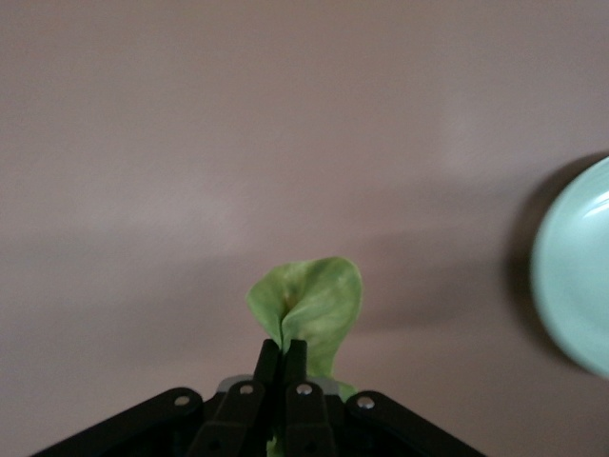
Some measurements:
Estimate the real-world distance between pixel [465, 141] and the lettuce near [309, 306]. My estimate is 25.0 centimeters.
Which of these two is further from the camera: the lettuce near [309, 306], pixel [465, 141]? Looks like pixel [465, 141].
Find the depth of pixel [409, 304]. About 33.3 centimeters.
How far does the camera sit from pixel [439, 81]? 32.6 centimeters, roughly.
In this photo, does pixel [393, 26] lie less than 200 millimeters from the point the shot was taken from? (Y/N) N
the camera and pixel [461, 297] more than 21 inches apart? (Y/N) N
